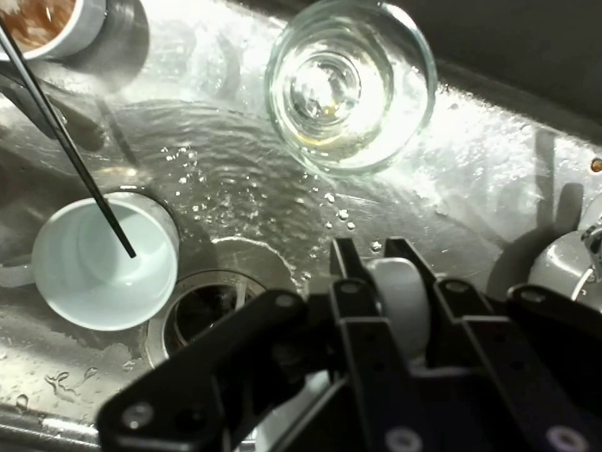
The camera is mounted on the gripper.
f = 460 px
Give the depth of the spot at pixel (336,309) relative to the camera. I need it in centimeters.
Approximately 11.8 centimeters.
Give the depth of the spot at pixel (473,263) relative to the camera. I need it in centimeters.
Approximately 38.9 centimeters.
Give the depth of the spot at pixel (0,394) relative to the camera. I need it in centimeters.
Approximately 35.9 centimeters.
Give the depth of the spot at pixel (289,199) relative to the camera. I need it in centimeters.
Approximately 36.2 centimeters.
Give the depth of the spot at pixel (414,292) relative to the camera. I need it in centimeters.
Approximately 13.4 centimeters.
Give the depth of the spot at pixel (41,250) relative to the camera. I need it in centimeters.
Approximately 28.0 centimeters.
